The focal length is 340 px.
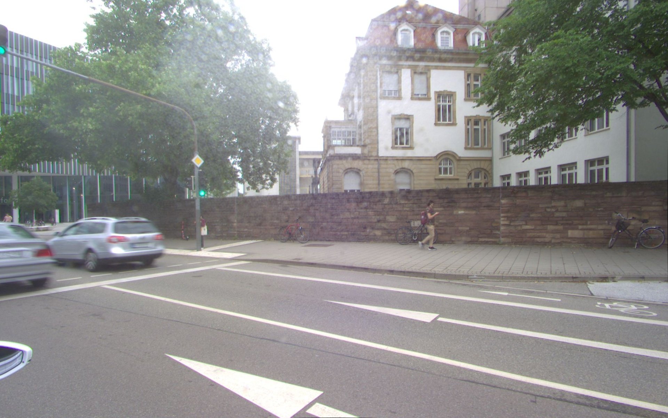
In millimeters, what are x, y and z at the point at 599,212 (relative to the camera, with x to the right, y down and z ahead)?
(9592, -94, 12340)

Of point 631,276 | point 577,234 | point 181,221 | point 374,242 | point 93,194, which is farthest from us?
point 93,194

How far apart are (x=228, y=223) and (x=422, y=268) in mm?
12803

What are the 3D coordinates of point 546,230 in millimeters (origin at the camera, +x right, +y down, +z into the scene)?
(8057, 563, 12991)

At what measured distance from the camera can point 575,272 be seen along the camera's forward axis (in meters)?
8.47

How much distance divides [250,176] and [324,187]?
12583 mm

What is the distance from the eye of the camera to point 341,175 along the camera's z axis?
30.5 m

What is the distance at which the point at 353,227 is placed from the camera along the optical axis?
15979mm

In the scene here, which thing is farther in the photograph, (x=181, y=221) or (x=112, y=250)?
(x=181, y=221)

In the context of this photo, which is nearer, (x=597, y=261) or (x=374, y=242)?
(x=597, y=261)

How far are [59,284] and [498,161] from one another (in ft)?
105

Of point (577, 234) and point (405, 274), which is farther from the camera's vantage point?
point (577, 234)

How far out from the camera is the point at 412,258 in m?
10.8

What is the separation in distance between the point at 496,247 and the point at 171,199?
1814 cm

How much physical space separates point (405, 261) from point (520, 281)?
3.19m

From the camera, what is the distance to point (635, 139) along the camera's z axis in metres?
18.1

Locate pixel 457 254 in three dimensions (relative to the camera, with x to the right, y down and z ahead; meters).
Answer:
(4.12, 1.26, 11.46)

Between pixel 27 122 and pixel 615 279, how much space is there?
81.8 feet

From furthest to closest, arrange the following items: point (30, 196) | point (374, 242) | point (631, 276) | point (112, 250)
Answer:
point (30, 196)
point (374, 242)
point (112, 250)
point (631, 276)

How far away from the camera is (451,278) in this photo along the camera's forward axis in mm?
8472

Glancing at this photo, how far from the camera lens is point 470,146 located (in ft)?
105

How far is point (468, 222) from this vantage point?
14.1 metres

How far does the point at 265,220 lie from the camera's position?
18.0 m
